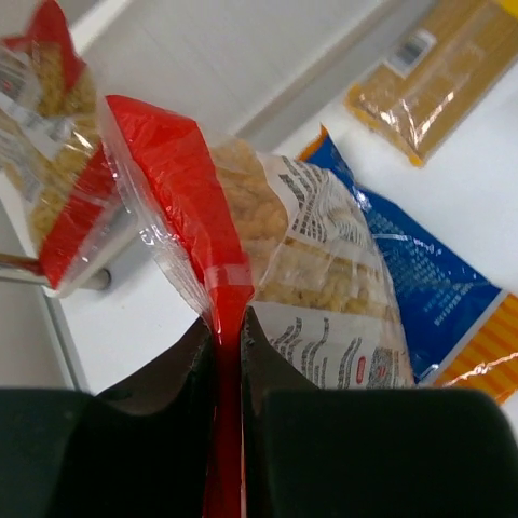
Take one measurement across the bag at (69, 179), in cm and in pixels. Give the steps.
Real span ≈ 20.5 cm
Opposite edges: (3, 38), (107, 260)
Span in the image = √((107 - 3)² + (260 - 38)²) = 245 px
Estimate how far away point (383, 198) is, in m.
0.35
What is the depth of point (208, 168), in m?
0.15
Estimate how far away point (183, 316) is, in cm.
42.7
